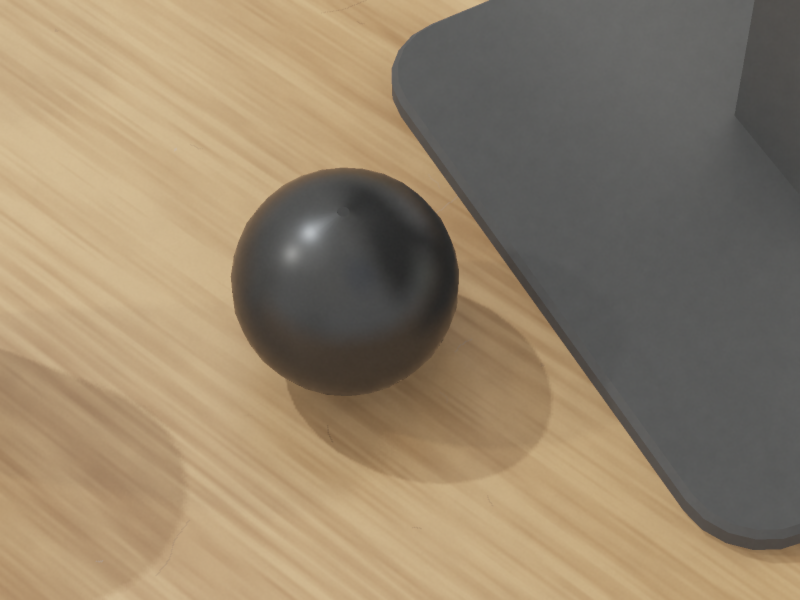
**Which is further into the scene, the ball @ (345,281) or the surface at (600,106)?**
the surface at (600,106)

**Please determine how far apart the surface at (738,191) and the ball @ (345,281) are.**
149 millimetres

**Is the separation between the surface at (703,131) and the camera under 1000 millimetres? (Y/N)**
Y

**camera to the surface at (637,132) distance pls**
779 millimetres

